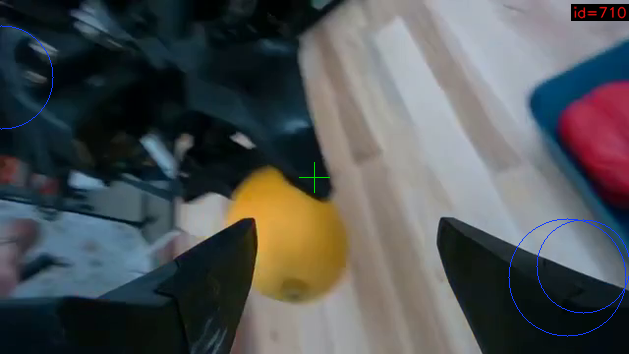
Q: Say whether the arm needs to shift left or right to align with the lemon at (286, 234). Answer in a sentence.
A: To line up with the lemon at (286, 234), the gripper must shift left.
